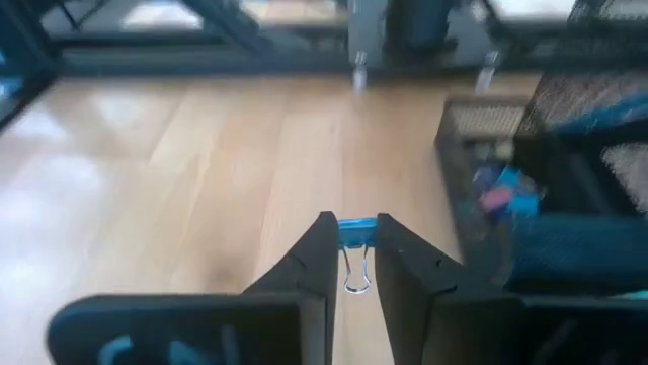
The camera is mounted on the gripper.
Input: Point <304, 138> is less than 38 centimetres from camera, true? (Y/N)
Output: Y
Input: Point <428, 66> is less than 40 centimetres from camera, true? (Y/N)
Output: Y
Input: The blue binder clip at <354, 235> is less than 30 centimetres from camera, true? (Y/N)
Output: Y
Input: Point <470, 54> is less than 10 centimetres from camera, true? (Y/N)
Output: N
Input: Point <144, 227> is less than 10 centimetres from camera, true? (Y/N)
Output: N
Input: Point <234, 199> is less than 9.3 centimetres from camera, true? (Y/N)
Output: N
